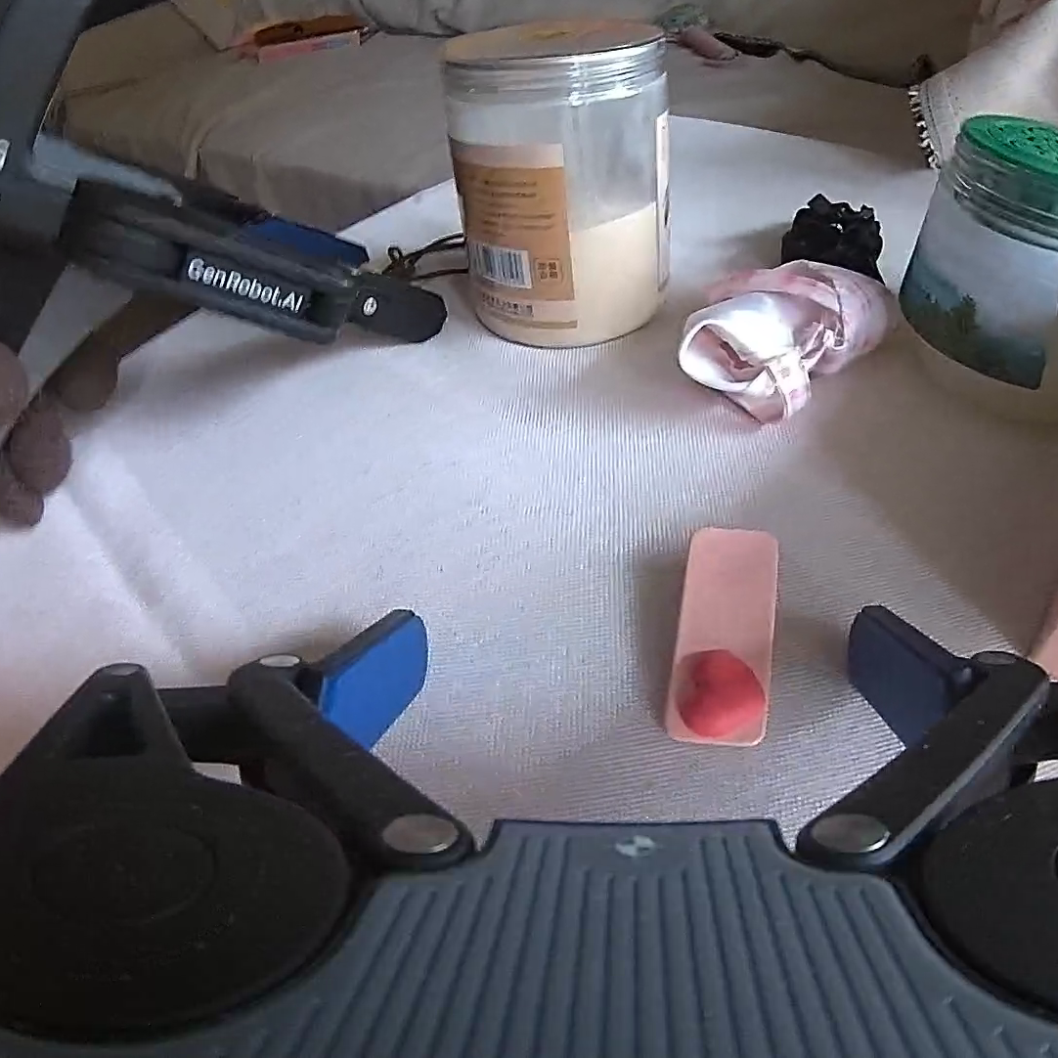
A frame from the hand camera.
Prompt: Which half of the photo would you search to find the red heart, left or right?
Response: Right

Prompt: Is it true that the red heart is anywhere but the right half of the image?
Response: No

